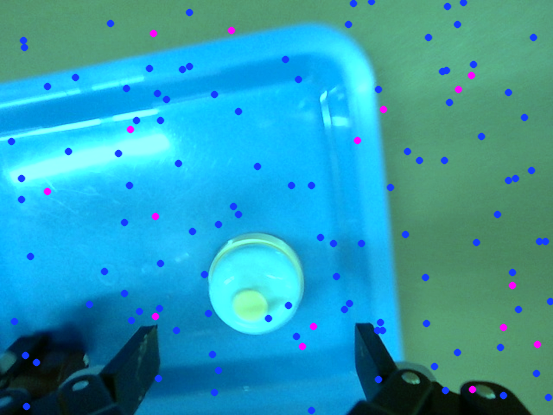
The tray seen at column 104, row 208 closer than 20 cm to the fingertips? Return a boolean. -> True
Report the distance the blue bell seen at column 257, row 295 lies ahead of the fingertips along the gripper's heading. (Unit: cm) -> Approximately 4.3 cm.
